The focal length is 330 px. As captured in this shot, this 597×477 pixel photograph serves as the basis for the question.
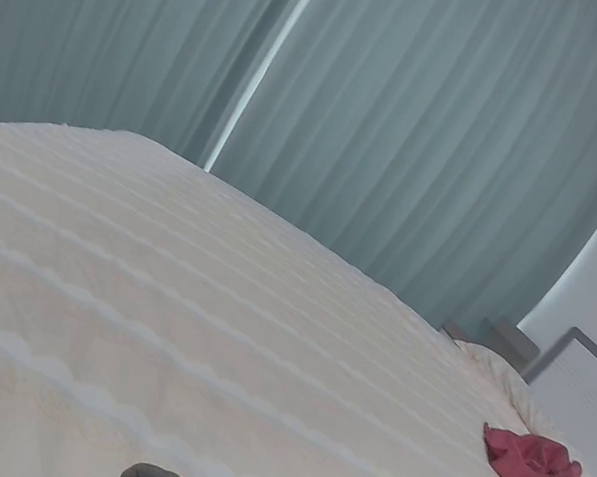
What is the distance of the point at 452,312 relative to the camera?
5.357 feet

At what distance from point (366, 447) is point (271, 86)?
4.669 feet

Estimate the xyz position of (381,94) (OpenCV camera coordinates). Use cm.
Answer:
(37.7, -62.2, 146.5)

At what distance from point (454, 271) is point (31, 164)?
1.675m

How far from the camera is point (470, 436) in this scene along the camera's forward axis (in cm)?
51.3

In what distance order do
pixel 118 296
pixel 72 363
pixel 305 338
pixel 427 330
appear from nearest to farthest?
pixel 72 363 → pixel 118 296 → pixel 305 338 → pixel 427 330

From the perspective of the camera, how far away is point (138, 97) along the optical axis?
136.9cm

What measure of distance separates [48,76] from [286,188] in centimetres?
130.1

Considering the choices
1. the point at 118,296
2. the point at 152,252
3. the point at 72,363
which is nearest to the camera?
the point at 72,363

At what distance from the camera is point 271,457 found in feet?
0.614

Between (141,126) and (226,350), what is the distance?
4.683 ft

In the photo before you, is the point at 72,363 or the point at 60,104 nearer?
the point at 72,363

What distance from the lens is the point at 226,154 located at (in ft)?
4.664

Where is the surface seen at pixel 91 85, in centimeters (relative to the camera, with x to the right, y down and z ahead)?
(-90.1, -79.4, 133.6)

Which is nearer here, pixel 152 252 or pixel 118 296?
pixel 118 296

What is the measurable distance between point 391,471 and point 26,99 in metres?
2.023

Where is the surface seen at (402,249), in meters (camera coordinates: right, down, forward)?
(0.472, 0.036, 1.545)

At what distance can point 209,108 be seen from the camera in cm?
141.5

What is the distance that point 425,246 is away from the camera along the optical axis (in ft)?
5.111

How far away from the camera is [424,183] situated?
1.527 metres

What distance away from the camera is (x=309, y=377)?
0.312m

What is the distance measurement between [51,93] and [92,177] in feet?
4.595

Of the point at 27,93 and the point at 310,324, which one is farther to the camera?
the point at 27,93
